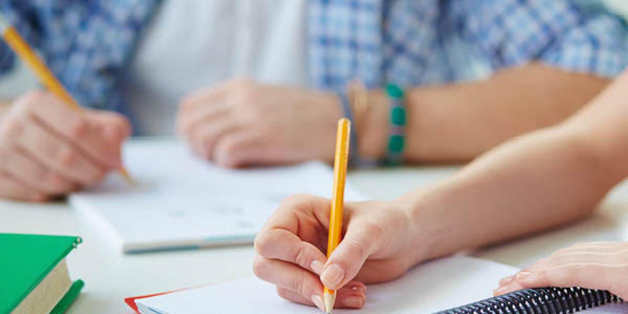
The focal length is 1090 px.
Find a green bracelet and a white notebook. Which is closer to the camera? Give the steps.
Green bracelet: pixel (395, 125), depth ≈ 100.5 cm
White notebook: pixel (192, 197), depth ≈ 86.3 cm
Comparison: 86.3 < 100.5
Closer to the camera: white notebook
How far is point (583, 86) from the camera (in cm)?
104.7
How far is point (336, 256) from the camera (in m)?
0.634
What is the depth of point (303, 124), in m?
0.984
